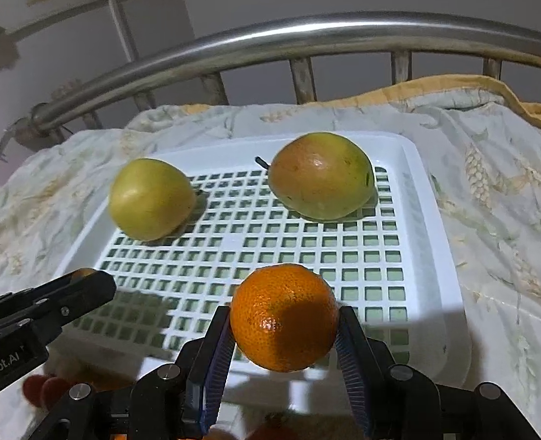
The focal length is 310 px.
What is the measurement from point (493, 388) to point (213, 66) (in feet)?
1.513

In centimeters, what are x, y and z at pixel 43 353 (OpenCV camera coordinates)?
(-9.4, 5.3, 9.1)

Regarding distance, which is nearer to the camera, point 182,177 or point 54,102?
point 182,177

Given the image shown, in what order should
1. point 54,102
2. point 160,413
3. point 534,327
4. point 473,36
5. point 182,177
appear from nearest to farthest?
point 160,413
point 534,327
point 182,177
point 473,36
point 54,102

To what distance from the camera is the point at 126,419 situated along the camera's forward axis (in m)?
0.063

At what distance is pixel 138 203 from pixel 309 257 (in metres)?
0.141

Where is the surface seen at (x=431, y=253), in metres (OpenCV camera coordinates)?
(0.101, 0.020, 0.172)

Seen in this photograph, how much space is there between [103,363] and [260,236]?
153 mm

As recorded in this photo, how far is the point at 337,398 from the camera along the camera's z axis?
12.1 centimetres

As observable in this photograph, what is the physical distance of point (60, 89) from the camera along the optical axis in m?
0.661

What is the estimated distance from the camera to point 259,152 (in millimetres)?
317

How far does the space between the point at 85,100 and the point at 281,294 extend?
1.861 feet

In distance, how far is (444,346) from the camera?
12.9 cm

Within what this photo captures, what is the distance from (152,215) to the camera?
0.234m

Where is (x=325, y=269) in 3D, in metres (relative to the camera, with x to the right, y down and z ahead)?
(0.038, 0.035, 0.210)

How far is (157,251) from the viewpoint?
0.258 metres

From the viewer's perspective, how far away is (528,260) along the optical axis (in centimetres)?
17.1

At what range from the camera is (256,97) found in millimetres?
1449

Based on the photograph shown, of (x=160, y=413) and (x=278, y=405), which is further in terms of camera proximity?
(x=278, y=405)

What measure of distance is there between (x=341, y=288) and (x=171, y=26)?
4.638 feet

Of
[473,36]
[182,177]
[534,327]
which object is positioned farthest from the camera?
[473,36]

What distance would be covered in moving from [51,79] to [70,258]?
719 mm

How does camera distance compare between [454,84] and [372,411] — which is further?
[454,84]
